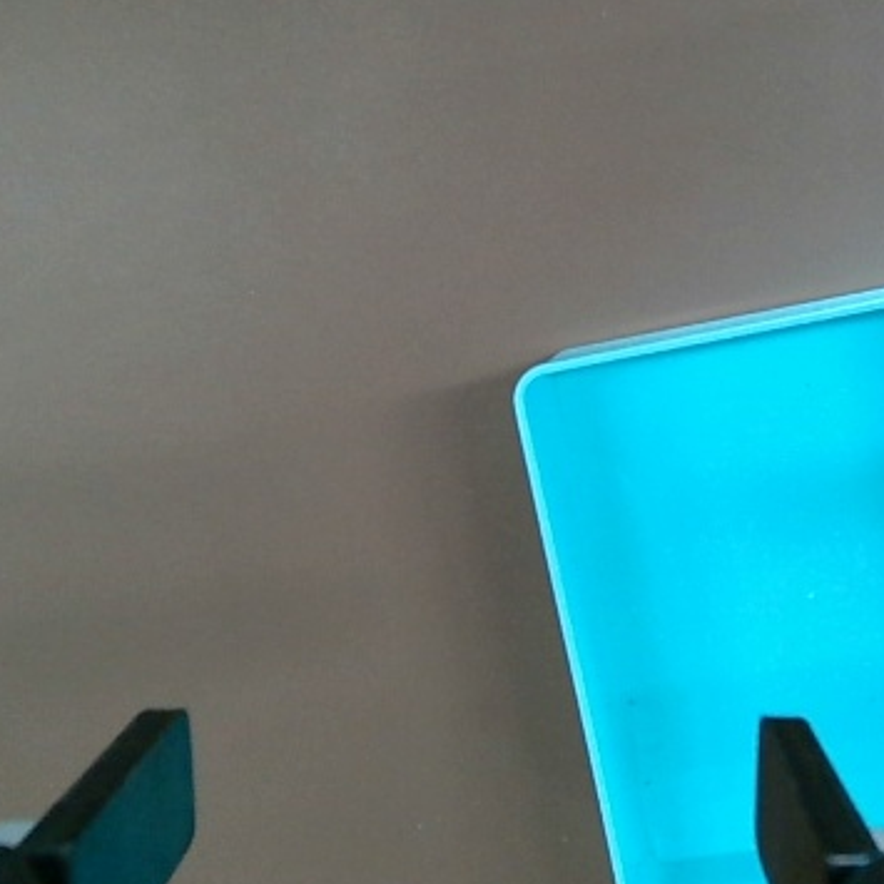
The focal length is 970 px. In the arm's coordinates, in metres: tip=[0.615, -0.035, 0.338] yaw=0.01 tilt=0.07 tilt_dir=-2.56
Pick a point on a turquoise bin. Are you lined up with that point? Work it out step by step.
Turquoise bin: at (842, 514)
Where the gripper would land: (552, 416)
Error right in the image ≈ 0.150 m
Error up in the image ≈ -0.061 m
Image right, in the arm's axes = (cos(yaw), sin(yaw)) = (cos(0.01), sin(0.01)) = (1.000, 0.010)
Image up, in the arm's axes = (-sin(yaw), cos(yaw)) = (-0.010, 1.000)
Move = error right × image right + error up × image up = 0.150 × (1.000, 0.010) + (-0.061) × (-0.010, 1.000) = (0.151, -0.059) m
Goal = tip + move = (0.615, -0.035) + (0.151, -0.059) = (0.766, -0.094) m
Length of the move = √(0.151² + (-0.059)²) = 0.162 m
Lined up (within 0.02 m)? 0.162 ≥ 0.02, so no
